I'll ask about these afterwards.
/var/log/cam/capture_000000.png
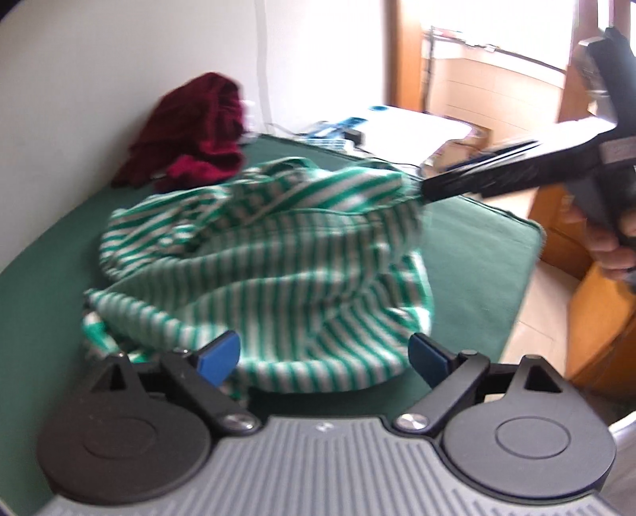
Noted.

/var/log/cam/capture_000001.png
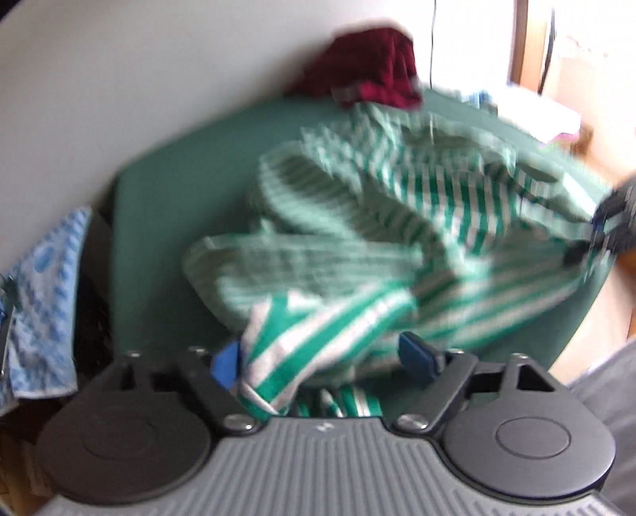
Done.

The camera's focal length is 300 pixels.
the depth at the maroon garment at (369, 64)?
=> 0.535 m.
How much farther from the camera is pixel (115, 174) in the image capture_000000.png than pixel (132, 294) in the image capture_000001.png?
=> 0.210 m.
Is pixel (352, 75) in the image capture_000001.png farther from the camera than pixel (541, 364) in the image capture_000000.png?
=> Yes.
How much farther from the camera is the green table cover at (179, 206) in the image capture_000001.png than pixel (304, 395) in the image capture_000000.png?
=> 0.186 m.
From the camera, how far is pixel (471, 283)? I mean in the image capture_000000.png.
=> 0.297 m.
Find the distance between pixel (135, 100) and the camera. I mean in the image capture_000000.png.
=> 0.470 m.
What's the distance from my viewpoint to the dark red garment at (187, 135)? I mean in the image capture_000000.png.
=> 0.496 m.
